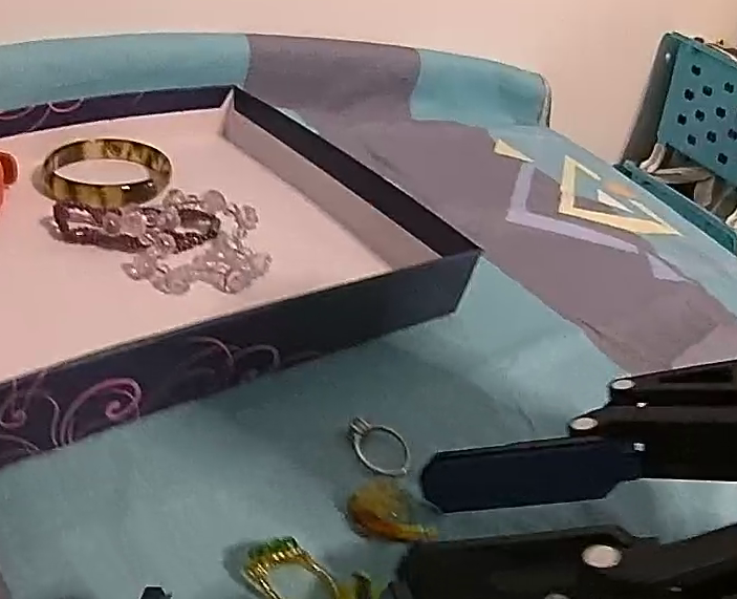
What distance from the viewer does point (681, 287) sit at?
381 mm

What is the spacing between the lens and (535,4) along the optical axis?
61.2 cm

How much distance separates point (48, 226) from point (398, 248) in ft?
0.491

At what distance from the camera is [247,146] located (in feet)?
1.140

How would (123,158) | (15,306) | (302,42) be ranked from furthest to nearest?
(302,42)
(123,158)
(15,306)

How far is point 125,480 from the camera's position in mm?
158

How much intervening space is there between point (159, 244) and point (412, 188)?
16.7cm

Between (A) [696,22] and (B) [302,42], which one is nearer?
(B) [302,42]

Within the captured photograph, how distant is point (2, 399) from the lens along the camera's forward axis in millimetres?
135

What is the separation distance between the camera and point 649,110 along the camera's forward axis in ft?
2.900

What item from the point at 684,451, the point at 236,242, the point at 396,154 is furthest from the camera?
the point at 396,154

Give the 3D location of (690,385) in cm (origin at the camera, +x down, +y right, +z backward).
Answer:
(2.1, 9.9, -17.9)

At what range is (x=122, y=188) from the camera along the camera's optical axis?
0.262 metres

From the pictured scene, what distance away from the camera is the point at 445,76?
55.8 centimetres

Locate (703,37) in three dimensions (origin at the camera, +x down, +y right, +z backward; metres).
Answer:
(-0.456, 0.556, -0.901)

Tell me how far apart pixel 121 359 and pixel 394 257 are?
155 millimetres

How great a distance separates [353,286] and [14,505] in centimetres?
12.3

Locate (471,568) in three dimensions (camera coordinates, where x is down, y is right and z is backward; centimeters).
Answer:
(5.9, 2.4, -13.4)

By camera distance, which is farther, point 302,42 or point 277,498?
point 302,42

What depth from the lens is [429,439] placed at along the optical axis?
205mm

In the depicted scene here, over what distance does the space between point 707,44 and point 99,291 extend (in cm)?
90.2

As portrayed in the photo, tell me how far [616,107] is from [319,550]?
0.845 meters

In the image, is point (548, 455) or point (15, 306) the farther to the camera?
point (15, 306)
